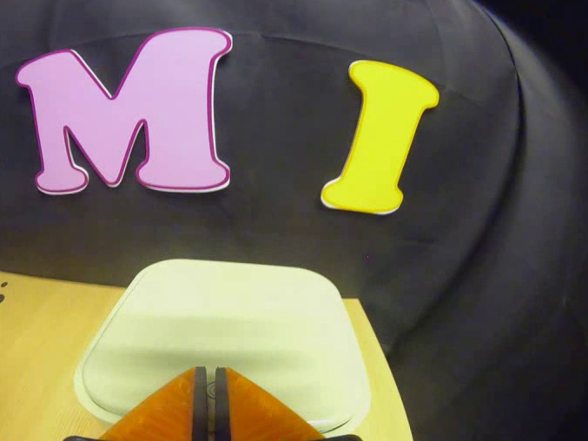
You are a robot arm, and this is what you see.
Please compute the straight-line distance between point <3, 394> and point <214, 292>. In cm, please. 50.0 centimetres
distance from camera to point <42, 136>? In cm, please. 29.2 centimetres
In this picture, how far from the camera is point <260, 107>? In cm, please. 35.5 centimetres
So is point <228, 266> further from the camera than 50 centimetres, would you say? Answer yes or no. no
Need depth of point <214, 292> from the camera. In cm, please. 23.9 centimetres
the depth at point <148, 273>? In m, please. 0.246 metres
